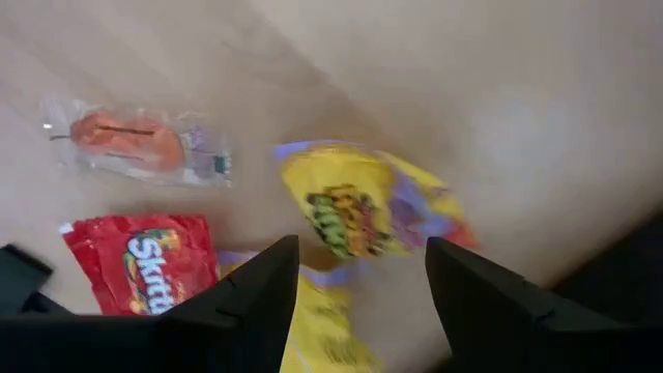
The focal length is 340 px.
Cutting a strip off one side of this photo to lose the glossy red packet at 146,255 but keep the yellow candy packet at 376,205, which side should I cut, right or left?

left

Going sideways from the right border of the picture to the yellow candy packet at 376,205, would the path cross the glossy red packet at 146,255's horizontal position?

no

